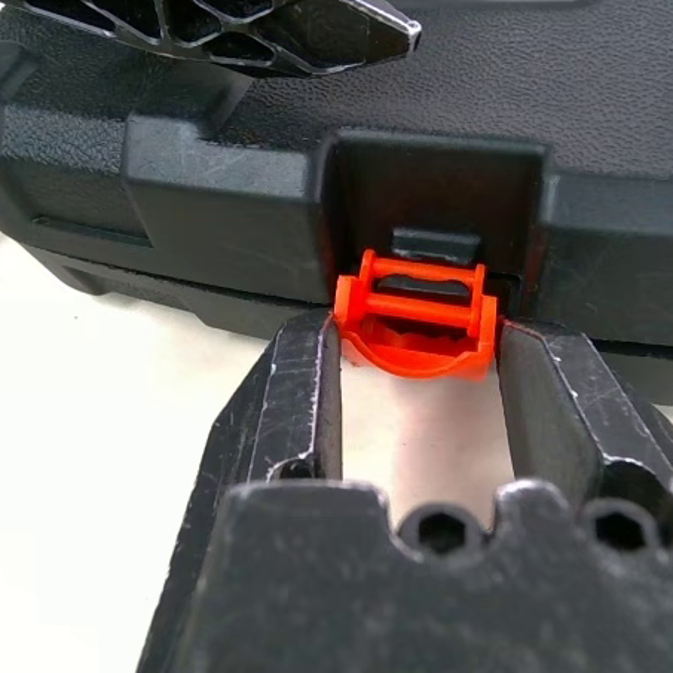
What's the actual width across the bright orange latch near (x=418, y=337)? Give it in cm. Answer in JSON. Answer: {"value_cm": 2.8}
